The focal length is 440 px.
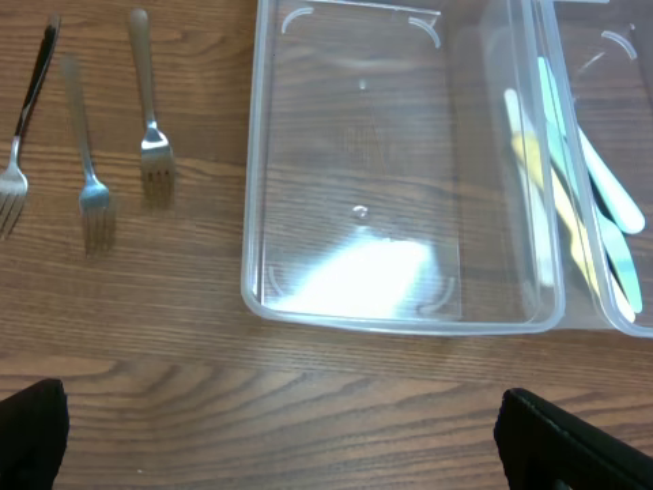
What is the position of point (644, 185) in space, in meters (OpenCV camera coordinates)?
(0.279, -0.052, 0.415)

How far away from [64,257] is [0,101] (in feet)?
0.48

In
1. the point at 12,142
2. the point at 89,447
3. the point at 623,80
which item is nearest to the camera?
the point at 89,447

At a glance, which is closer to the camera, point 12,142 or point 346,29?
point 12,142

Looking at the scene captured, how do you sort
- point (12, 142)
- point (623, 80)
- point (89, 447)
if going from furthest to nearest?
point (623, 80) > point (12, 142) > point (89, 447)

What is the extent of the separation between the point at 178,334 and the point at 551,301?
0.806 feet

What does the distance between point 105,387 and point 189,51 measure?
28.1 cm

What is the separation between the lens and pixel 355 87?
0.39 m

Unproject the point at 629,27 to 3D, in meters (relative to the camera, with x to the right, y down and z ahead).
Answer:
(0.295, -0.212, 0.460)

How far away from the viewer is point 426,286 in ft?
1.16

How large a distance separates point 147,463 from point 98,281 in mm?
132

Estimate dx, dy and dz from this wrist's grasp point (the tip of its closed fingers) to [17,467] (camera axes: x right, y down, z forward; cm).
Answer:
(-4.7, 0.7, -1.9)

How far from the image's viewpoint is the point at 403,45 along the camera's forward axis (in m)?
0.41

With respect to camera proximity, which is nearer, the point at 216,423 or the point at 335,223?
the point at 216,423

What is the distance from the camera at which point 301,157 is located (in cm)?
36.4

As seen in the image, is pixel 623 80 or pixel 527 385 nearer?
pixel 527 385

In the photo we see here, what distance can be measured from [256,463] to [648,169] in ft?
1.37

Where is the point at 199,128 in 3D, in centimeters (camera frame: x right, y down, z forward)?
(-10.5, -9.5, 35.5)

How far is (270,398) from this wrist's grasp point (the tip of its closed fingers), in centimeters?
23.1

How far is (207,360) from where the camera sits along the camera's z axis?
1.015ft

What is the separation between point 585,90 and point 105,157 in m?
0.43

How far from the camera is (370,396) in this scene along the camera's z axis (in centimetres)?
32.4

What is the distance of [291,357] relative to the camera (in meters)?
0.32

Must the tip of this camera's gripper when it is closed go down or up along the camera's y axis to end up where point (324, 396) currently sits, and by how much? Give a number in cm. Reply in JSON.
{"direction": "down", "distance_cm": 7.5}

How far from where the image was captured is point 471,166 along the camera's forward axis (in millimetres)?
390

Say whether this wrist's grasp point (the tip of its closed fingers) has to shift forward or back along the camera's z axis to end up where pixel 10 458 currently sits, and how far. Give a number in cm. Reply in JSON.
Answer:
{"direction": "back", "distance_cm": 2.3}

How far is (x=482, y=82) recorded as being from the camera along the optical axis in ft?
1.36
